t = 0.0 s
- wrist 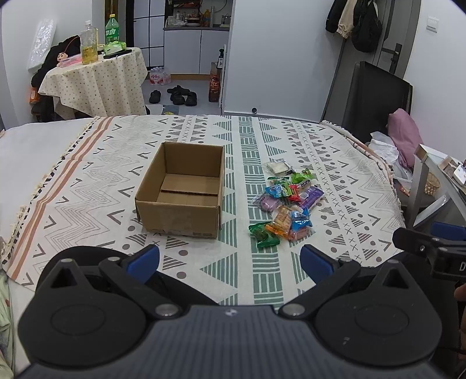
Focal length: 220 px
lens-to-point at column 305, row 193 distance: 51.4 centimetres.
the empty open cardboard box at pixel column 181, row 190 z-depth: 50.4 centimetres.
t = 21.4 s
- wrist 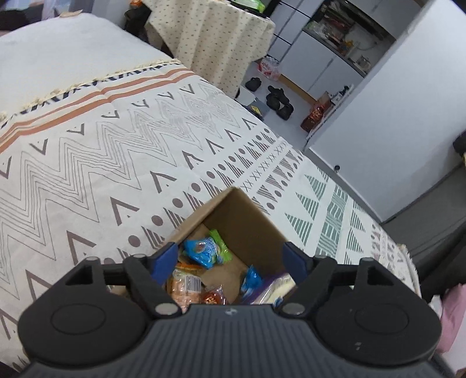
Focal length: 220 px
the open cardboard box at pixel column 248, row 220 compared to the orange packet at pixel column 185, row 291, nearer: The orange packet.
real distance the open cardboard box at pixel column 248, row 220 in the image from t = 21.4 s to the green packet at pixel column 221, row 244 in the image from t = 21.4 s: 5.2 centimetres.
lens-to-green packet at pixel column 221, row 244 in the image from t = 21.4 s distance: 27.9 centimetres.
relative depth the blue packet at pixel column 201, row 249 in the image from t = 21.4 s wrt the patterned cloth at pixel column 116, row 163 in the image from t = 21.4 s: -4.9 centimetres.
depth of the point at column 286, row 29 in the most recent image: 225.8 centimetres.
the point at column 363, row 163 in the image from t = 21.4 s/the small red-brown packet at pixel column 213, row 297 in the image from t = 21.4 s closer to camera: The small red-brown packet at pixel column 213, row 297 in the image from t = 21.4 s.
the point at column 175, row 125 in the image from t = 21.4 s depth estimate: 42.4 centimetres.
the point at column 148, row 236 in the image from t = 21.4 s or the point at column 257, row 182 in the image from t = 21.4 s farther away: The point at column 257, row 182 in the image from t = 21.4 s.
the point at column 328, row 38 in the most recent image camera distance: 186.0 centimetres.
